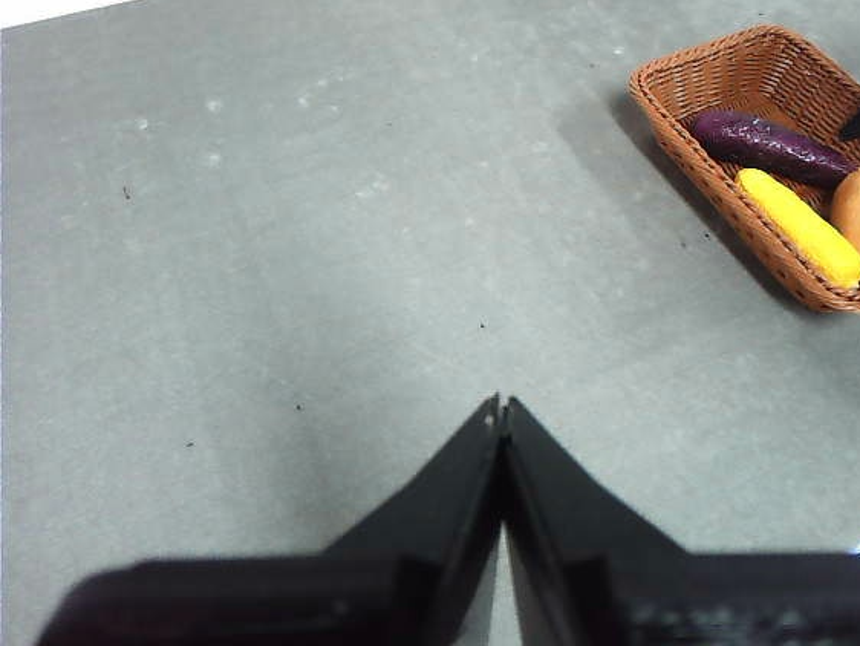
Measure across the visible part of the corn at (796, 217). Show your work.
True size: about 12.2 cm
Opposite edges: (748, 168), (859, 283)
Size in pixels = sqrt((859 - 748)^2 + (283 - 168)^2) = 160 px
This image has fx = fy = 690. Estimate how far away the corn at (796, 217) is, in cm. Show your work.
Depth = focal length * true size / size in pixels = 690 * 12.2 / 160 = 52.6 cm
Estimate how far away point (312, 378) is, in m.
0.492
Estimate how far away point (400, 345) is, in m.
0.511
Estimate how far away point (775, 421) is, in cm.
49.7
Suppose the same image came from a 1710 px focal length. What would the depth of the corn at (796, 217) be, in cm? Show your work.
Depth = focal length * true size / size in pixels = 1710 * 12.2 / 160 = 130.4 cm
